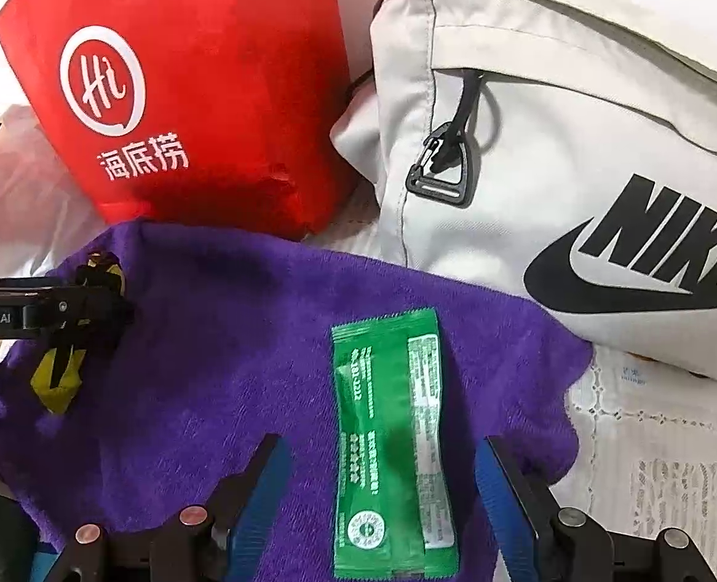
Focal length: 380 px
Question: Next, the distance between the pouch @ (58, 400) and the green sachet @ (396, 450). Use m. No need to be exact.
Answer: 0.22 metres

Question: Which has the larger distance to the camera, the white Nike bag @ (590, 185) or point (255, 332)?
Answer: point (255, 332)

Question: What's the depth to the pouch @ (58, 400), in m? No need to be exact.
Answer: 0.18 metres

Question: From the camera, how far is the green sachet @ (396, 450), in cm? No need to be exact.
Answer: 15 centimetres

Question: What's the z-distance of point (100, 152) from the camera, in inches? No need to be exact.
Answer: 9 inches

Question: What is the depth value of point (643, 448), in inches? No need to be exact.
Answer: 6 inches

